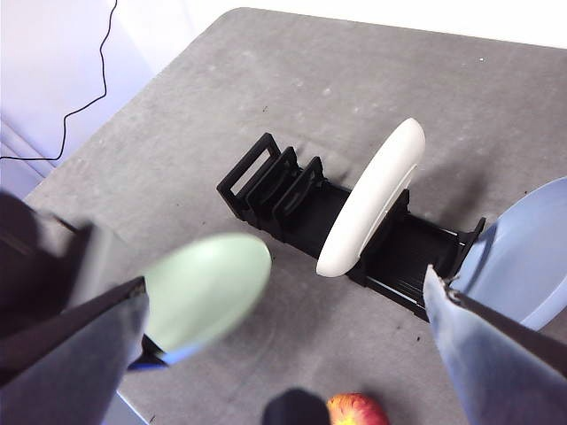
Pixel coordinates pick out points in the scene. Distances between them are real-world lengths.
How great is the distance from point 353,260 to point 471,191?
0.748 ft

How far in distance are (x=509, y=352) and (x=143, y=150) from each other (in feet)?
2.568

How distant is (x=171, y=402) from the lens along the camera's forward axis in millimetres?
484

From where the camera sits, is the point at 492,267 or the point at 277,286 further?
the point at 277,286

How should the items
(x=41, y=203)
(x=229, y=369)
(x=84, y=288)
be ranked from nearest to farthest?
(x=84, y=288), (x=229, y=369), (x=41, y=203)

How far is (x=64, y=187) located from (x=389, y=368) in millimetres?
686

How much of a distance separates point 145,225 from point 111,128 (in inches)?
12.08

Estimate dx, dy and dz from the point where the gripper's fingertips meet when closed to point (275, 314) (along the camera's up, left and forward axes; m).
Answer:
(-0.107, 0.020, 0.378)

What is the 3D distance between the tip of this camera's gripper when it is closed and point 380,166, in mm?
242

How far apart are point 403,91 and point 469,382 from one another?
0.636 m

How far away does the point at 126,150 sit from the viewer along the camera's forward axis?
0.799 metres

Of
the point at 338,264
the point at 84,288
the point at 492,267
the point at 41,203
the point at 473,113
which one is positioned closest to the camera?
the point at 84,288

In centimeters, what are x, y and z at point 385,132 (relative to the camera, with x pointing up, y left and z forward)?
(12.6, -15.1, 63.6)

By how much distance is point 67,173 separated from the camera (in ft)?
2.646

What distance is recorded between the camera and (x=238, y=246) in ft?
1.560

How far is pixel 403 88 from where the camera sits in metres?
0.679

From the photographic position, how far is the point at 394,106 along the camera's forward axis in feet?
2.172

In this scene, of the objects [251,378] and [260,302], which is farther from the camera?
[260,302]

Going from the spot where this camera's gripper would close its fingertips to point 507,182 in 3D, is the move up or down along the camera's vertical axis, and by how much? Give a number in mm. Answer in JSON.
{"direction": "up", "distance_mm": 63}

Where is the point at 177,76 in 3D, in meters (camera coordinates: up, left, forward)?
(0.304, 0.254, 0.902)

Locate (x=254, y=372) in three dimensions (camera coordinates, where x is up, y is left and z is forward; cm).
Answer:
(-19.2, 4.3, 47.7)

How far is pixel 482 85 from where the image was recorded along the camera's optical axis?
63.1 cm

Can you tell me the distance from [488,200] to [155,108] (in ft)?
2.202

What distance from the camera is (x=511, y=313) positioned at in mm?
340

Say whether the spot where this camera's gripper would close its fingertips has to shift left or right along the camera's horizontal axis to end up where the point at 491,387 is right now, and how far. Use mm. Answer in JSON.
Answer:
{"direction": "right", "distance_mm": 49}

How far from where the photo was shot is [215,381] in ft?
1.587
